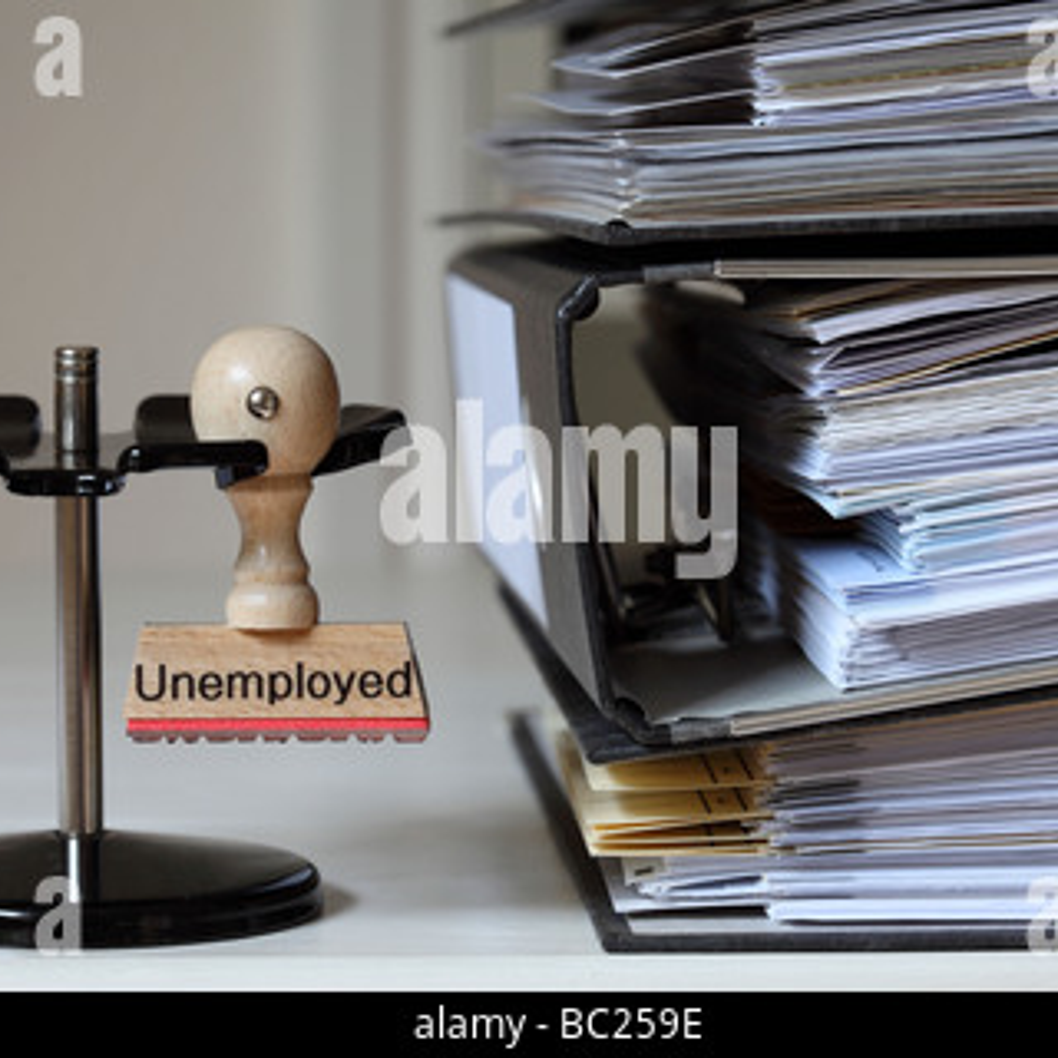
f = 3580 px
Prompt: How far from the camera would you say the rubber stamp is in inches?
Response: The rubber stamp sits about 31.5 inches away.

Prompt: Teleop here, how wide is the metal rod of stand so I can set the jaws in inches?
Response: That'd be about 0.4 inches.

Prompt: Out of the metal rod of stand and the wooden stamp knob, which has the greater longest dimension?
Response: The metal rod of stand is physically larger.

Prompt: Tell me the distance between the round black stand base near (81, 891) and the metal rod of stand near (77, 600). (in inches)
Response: I'd say 2.7 inches.

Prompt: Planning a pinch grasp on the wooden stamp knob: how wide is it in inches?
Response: My estimate is 1.1 inches.

